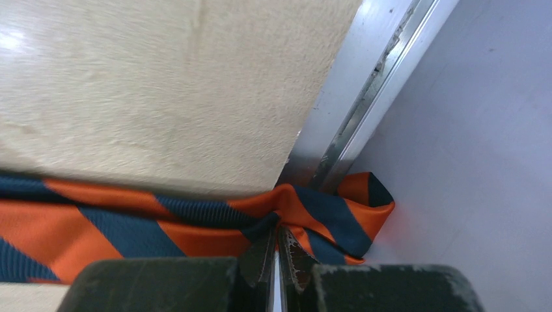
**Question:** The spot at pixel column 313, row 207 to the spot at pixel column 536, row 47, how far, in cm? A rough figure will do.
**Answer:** 10

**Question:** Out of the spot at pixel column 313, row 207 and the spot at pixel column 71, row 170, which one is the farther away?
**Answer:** spot at pixel column 313, row 207

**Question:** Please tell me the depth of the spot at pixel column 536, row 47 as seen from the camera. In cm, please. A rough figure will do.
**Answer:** 10

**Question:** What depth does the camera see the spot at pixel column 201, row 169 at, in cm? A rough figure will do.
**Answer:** 11

